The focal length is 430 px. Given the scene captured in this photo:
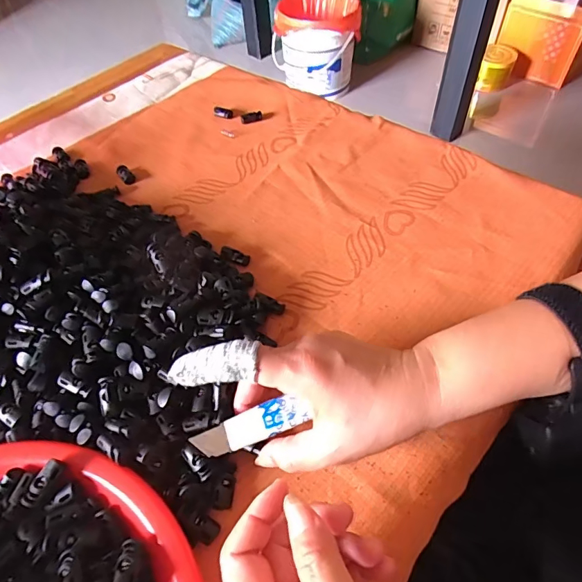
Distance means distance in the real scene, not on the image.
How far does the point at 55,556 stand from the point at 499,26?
71.39 inches

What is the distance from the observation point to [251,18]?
5.344 feet

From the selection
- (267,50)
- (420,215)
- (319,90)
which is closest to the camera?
(420,215)

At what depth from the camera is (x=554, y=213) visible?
406 millimetres

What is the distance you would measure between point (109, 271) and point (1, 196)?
12.2 cm

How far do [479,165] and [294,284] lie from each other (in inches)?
9.74

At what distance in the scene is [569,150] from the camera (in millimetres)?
1628

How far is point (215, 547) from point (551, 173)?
1877 millimetres

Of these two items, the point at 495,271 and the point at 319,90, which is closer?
the point at 495,271

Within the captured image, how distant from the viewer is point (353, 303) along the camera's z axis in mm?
358

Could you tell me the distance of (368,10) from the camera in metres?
1.49

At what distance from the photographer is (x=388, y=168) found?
467mm

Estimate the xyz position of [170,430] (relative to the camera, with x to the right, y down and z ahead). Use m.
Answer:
(-0.079, 0.091, 0.277)

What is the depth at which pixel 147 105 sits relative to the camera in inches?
22.84

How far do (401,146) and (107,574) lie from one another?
0.46 m

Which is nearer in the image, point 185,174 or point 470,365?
point 470,365

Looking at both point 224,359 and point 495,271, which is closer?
point 224,359

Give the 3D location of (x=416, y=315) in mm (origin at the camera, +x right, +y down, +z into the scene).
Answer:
(102, 20, 347)

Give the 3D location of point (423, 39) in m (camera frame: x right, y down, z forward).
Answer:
(0.518, -0.984, 1.665)

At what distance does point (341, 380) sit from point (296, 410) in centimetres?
4.4

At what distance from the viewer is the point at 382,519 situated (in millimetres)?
256

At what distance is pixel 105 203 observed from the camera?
43.9 centimetres

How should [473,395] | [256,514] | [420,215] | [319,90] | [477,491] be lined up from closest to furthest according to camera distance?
[256,514] < [473,395] < [477,491] < [420,215] < [319,90]
